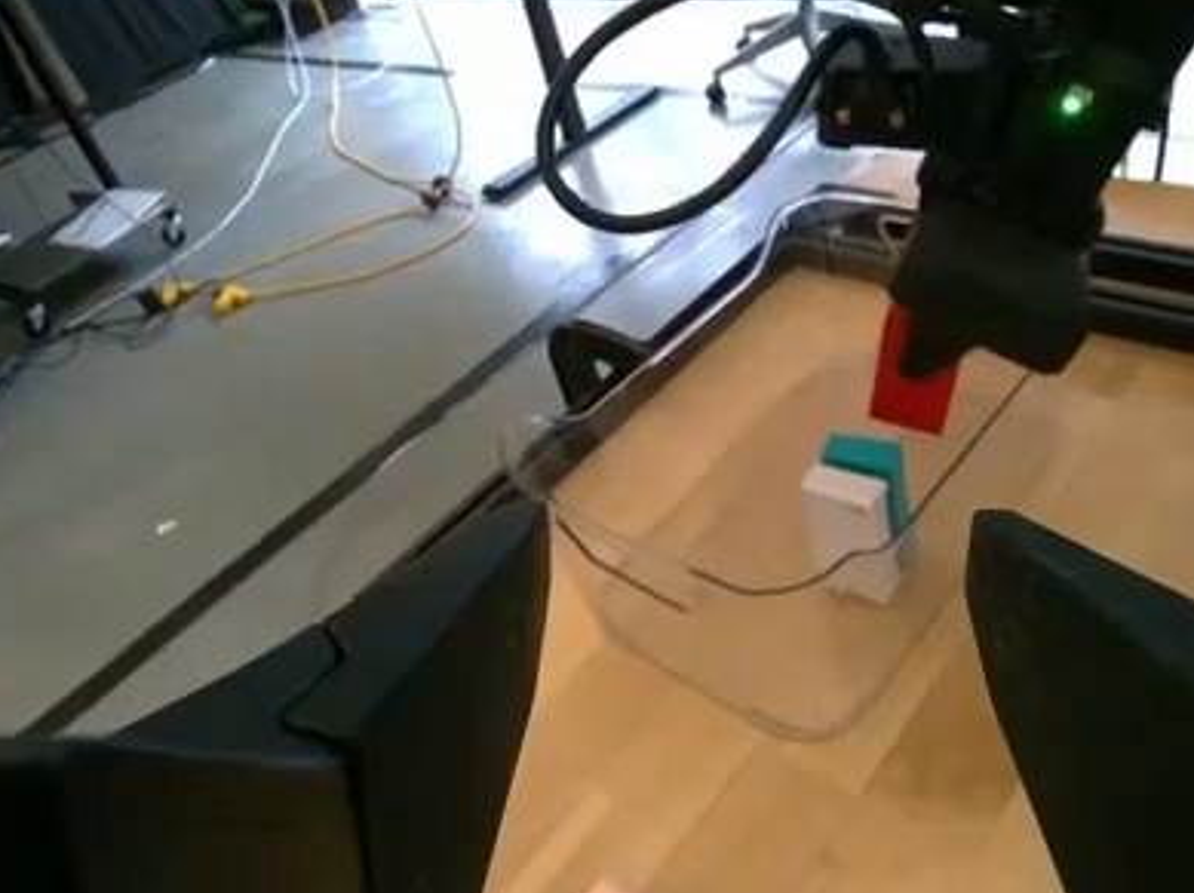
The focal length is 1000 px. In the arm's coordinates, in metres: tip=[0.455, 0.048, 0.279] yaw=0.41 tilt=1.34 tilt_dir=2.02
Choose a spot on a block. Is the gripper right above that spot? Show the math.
Block: pixel (907, 388)
Going straight down, the gripper lands: below the image
Error right in the image: about 0.066 m
Error up in the image: about 0.278 m
Image right, in the arm's axes = (cos(yaw), sin(yaw)) = (cos(0.41), sin(0.41)) = (0.917, 0.399)
Image up, in the arm's axes = (-sin(yaw), cos(yaw)) = (-0.399, 0.917)
Move = error right * image right + error up * image up = 0.066 * (0.917, 0.399) + 0.278 * (-0.399, 0.917) = (-0.050, 0.281) m
Target = tip + move = (0.455, 0.048) + (-0.050, 0.281) = (0.405, 0.329) m
Length of the move = sqrt((-0.050)^2 + 0.281^2) = 0.285 m
Lined up (within 0.02 m)? 0.285 >= 0.02, so no
